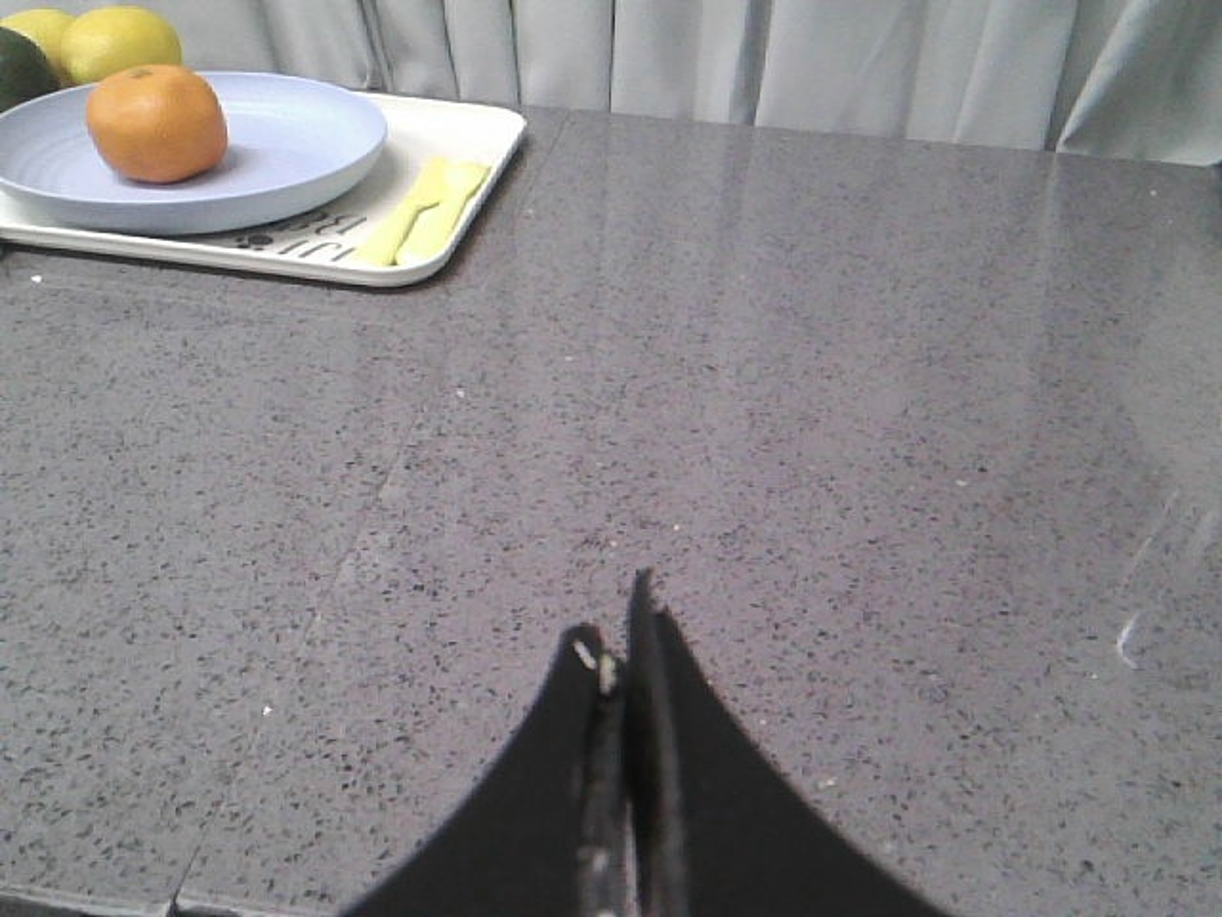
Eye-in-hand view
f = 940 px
For it to be horizontally centred in the picture, the orange at (x=155, y=115) would have to travel to the right.
The position of the tray at (x=312, y=247), relative to the plate at (x=308, y=138) in the camera's left/right, up/down and forward/back directions, is 0.04 meters right, 0.10 meters down and 0.13 meters back.
